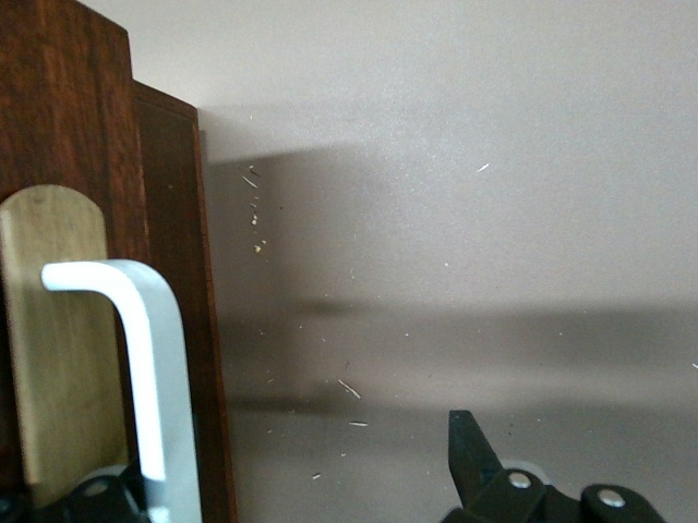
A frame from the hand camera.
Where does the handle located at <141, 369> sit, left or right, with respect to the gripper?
left
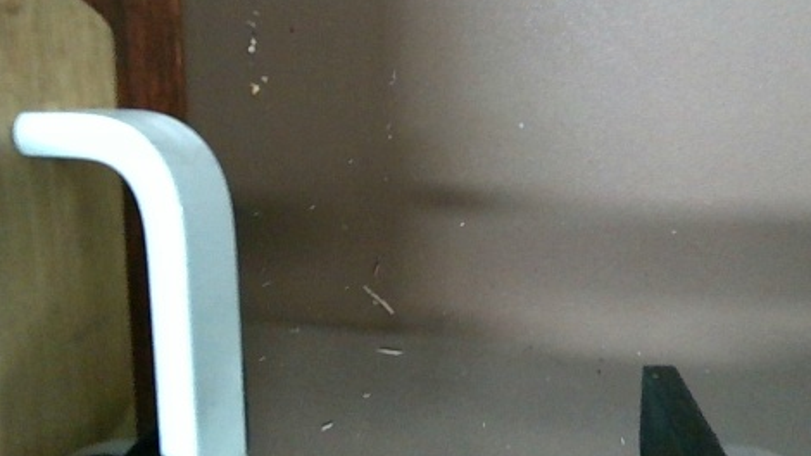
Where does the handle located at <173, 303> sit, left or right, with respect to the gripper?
left
